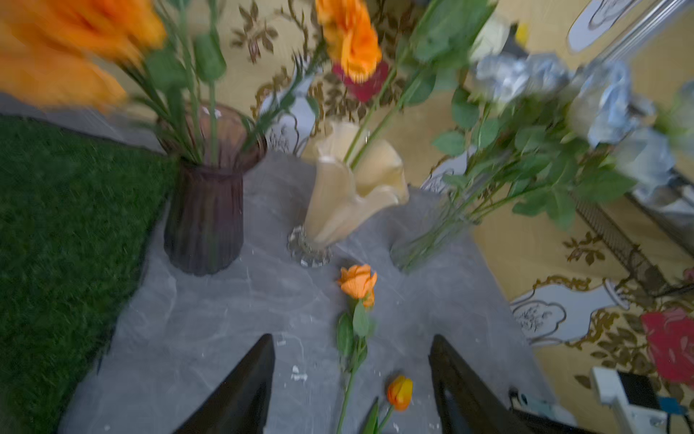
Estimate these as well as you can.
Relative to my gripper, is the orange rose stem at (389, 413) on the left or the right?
Right.
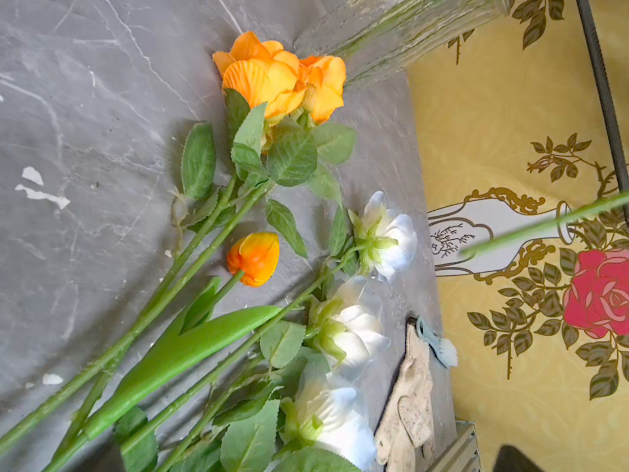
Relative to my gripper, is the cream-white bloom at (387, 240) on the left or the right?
Right.
